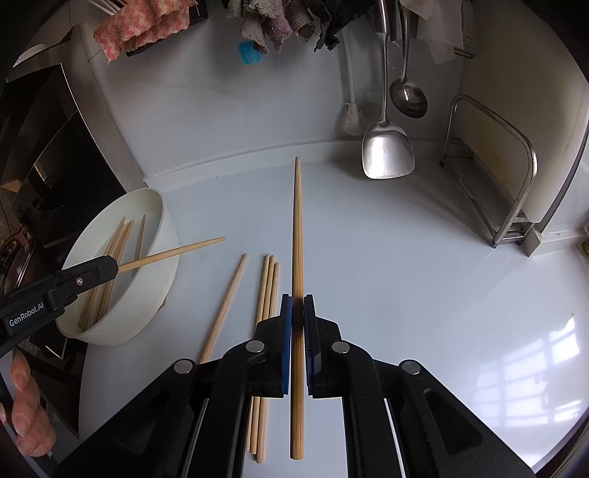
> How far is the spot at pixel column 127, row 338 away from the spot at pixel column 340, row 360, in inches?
11.6 inches.
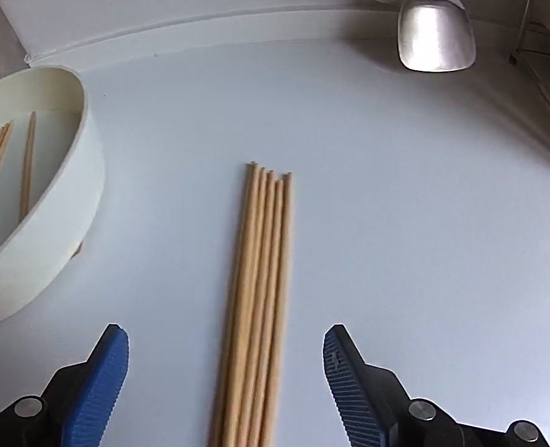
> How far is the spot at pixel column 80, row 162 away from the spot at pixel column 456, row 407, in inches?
12.0 inches.
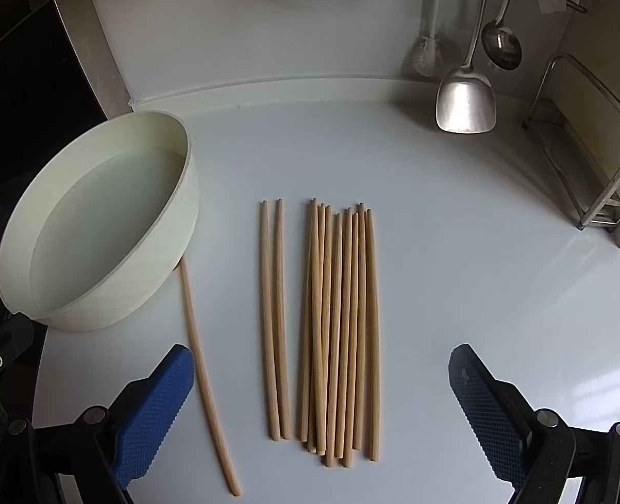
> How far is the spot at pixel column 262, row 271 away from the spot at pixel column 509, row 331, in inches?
9.5 inches.
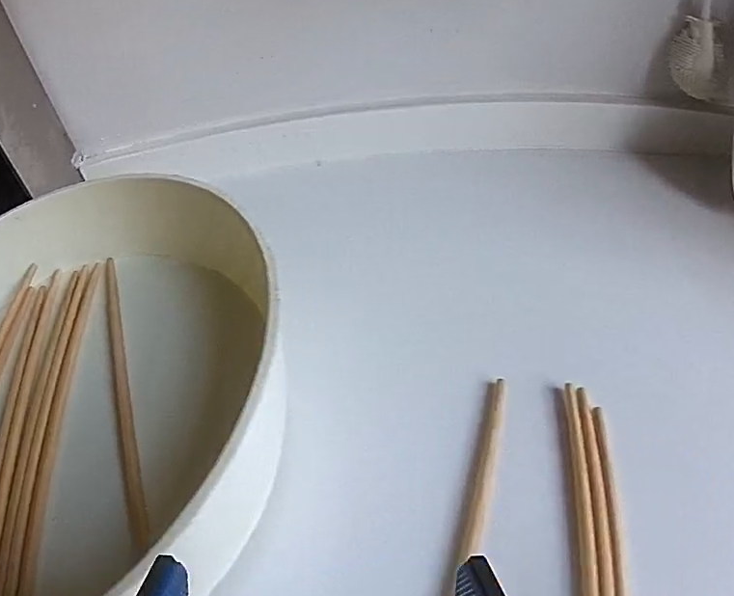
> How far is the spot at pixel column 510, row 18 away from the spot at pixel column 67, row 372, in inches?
14.0 inches.
